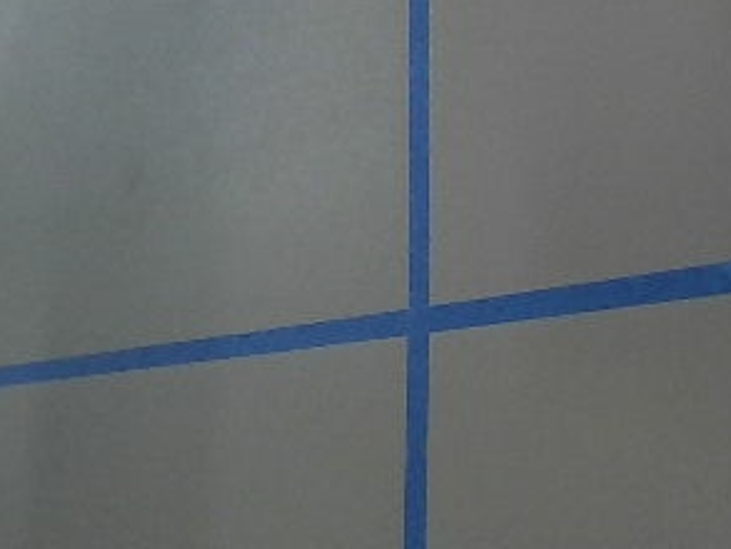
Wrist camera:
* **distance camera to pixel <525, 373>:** 15.5 inches
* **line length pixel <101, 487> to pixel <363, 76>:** 8.7 inches
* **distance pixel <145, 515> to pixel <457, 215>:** 7.8 inches
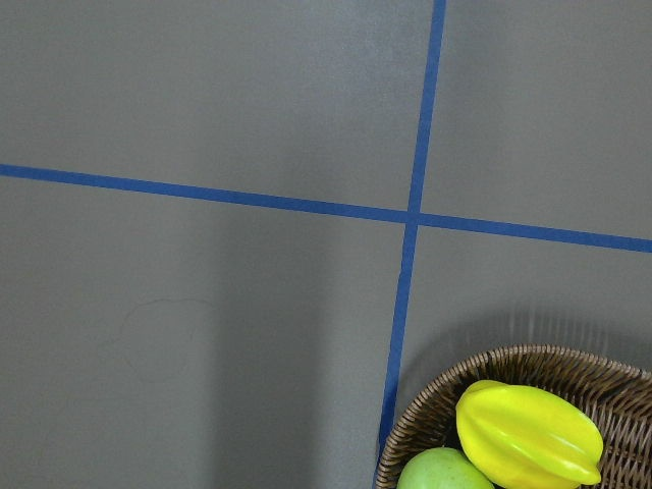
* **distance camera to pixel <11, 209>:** 16.2 inches
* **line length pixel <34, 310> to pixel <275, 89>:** 11.1 inches
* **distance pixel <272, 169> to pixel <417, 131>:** 4.9 inches
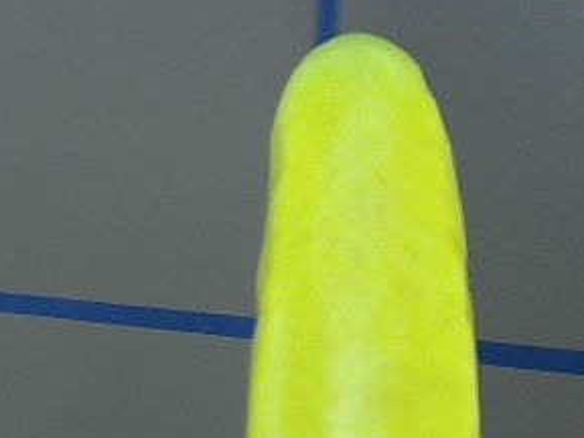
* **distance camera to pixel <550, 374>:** 13.7 inches
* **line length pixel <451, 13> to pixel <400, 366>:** 10.1 inches
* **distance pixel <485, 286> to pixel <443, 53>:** 3.6 inches
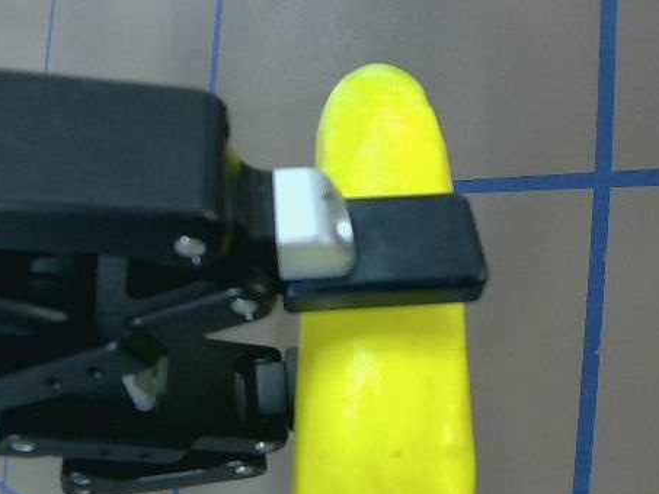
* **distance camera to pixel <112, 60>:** 32.7 inches
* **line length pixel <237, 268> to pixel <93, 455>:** 3.4 inches
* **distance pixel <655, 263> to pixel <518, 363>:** 4.1 inches
